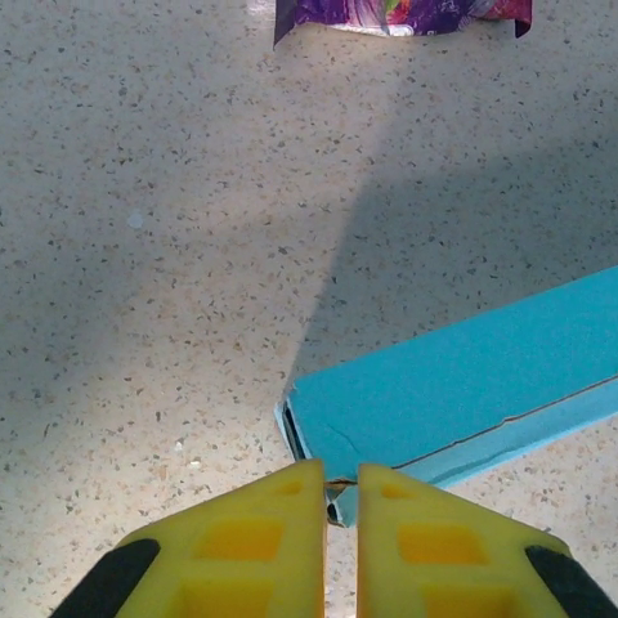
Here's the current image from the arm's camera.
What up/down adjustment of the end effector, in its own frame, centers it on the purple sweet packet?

90 mm up

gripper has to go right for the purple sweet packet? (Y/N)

Y

